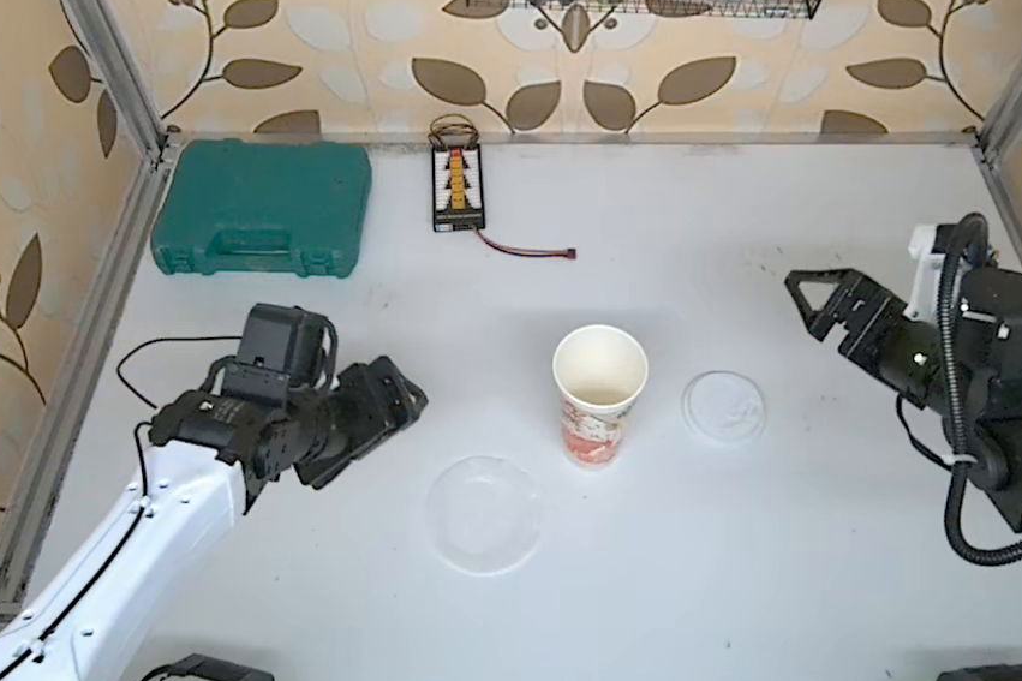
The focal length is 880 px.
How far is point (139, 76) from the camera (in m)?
1.201
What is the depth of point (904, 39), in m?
1.142
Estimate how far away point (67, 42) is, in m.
1.100
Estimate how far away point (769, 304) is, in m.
1.083
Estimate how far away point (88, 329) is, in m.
1.104
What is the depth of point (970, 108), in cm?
124.7
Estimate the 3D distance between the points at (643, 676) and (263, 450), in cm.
44.0
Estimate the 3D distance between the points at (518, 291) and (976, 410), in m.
0.569
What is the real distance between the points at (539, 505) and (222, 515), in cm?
42.1
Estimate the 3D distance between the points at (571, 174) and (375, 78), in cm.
29.6
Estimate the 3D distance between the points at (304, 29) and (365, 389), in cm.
57.2
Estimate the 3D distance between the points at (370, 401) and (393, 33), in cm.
55.9
